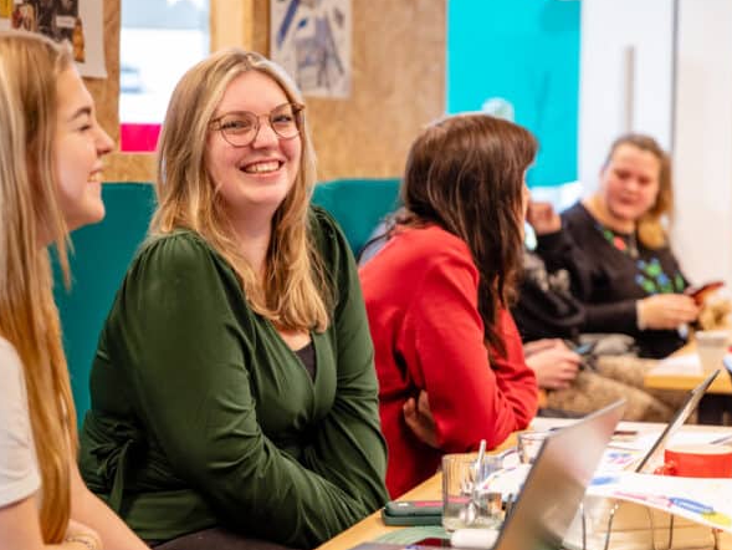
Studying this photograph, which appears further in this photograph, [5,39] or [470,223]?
[470,223]

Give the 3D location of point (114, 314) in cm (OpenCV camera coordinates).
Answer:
(-44, 7, 227)

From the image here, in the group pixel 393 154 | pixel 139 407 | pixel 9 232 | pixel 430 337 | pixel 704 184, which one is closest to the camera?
pixel 9 232

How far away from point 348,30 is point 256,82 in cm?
240

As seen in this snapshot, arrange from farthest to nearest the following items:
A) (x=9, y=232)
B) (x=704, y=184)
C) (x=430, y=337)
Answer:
(x=704, y=184)
(x=430, y=337)
(x=9, y=232)

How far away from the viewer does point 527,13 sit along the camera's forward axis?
6.82 m

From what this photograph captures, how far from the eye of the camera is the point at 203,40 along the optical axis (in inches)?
158

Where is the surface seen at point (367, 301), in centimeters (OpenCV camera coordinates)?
(0, 6, 290)

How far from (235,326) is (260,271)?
0.26m

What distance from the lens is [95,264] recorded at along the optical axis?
3047 mm

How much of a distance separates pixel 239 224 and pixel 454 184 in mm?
680

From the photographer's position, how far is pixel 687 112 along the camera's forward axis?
680 cm

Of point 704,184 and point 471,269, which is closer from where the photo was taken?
point 471,269

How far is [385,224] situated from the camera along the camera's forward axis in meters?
3.10

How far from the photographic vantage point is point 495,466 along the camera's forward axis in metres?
2.06

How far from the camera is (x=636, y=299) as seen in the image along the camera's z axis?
5.25 meters

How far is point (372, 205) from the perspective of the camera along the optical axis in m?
4.63

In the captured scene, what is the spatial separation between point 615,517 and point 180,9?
2.55 metres

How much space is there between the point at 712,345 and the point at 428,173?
51.3 inches

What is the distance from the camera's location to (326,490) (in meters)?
2.36

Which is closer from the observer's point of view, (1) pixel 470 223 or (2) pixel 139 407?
(2) pixel 139 407

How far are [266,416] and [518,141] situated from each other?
41.1 inches

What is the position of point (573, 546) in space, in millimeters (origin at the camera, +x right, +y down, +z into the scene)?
(284, 372, 1784)
